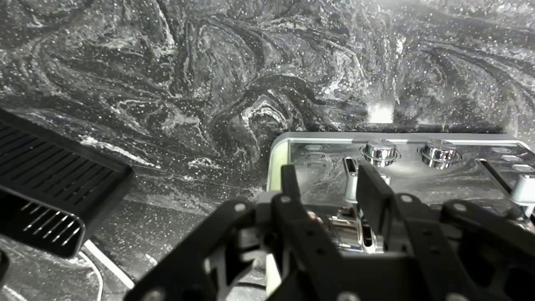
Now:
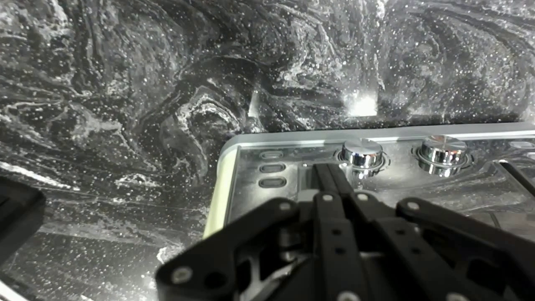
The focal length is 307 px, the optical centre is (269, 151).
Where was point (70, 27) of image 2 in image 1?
[175, 49]
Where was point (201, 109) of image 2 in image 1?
[260, 112]
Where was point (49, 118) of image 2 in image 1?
[148, 112]
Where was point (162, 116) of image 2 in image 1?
[231, 115]
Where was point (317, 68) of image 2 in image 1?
[350, 86]
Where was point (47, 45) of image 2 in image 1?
[157, 60]
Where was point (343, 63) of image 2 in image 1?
[369, 83]
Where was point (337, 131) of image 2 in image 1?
[361, 133]
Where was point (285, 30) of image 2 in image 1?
[328, 58]
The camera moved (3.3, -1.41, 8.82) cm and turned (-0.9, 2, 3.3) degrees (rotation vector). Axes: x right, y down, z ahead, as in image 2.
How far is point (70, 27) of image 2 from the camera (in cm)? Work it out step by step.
In image 1: (175, 49)
Lens distortion: small
Without the rotation = (175, 49) rotated by (0.9, -2, -3.3) degrees = (157, 48)
Parallax in x = 157 − 70 = 87 px
Pixels from centre = 157 − 269 = -112 px
Depth = (focal length × move right − pixels from centre × move ahead) ÷ parallax = (307 × 3.3 − (-112) × 8.82) ÷ 87 = (1013.1 − (-987.84)) ÷ 87 = 2000.94 ÷ 87 = 23.0 cm
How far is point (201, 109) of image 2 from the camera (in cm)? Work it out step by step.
In image 1: (260, 112)
Lens distortion: small
Without the rotation = (260, 112) rotated by (0.9, -2, -3.3) degrees = (247, 108)
Parallax in x = 247 − 201 = 46 px
Pixels from centre = 247 − 269 = -22 px
Depth = (focal length × move right − pixels from centre × move ahead) ÷ parallax = (307 × 3.3 − (-22) × 8.82) ÷ 46 = (1013.1 − (-194.04)) ÷ 46 = 1207.14 ÷ 46 = 26.2 cm
